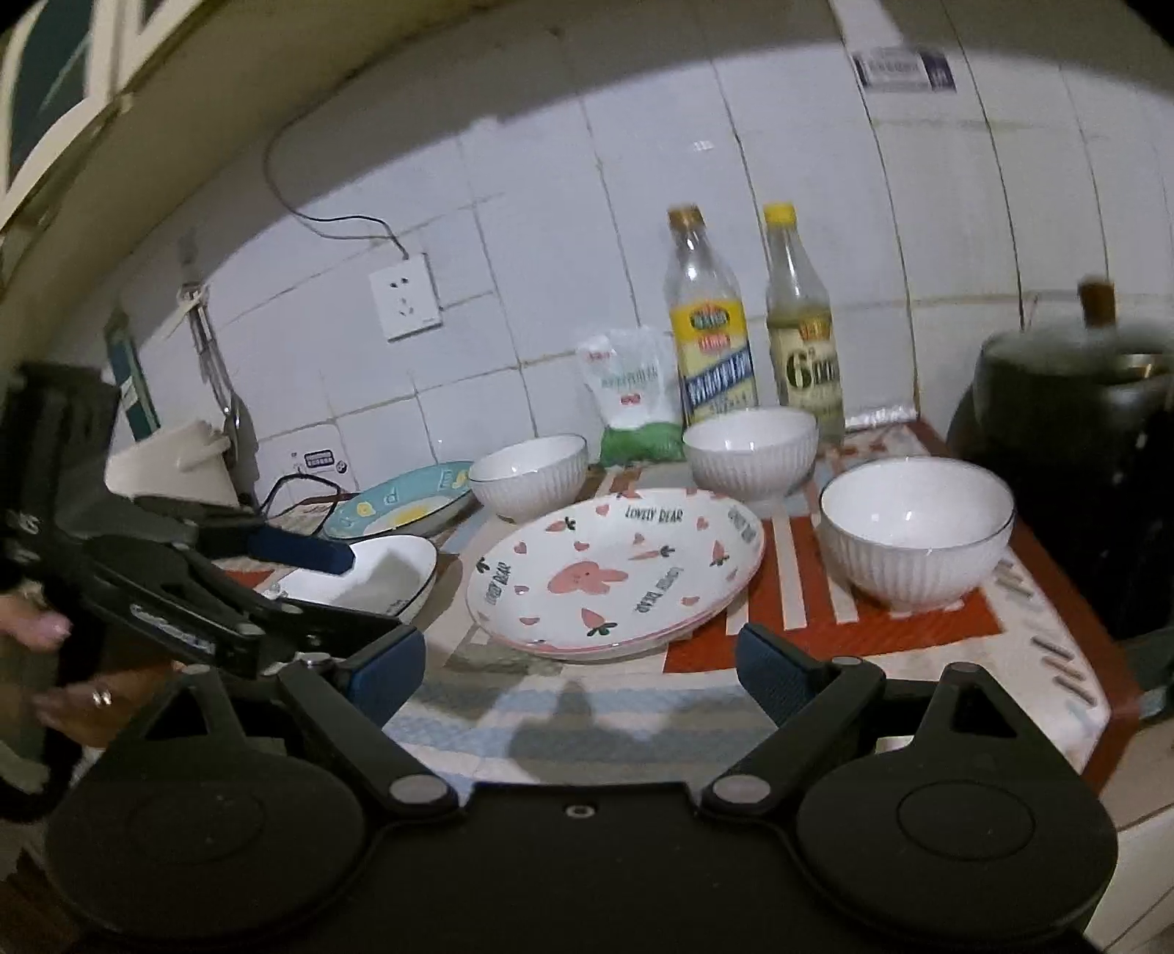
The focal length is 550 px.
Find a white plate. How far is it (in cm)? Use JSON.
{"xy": [605, 577], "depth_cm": 38.3}
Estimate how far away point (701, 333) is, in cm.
50.0
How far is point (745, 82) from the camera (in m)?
0.42
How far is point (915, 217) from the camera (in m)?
0.44
